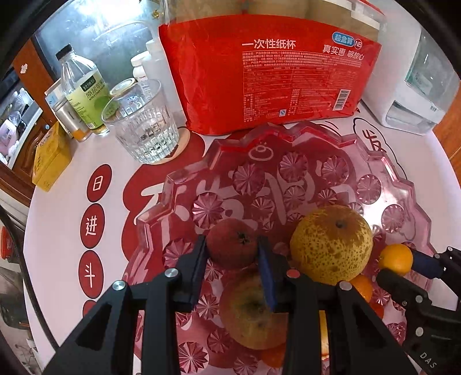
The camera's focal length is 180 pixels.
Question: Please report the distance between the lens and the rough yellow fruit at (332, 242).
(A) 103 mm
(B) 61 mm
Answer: A

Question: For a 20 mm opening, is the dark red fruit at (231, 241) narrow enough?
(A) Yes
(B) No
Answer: B

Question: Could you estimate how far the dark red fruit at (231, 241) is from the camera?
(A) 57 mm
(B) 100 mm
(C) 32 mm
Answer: B

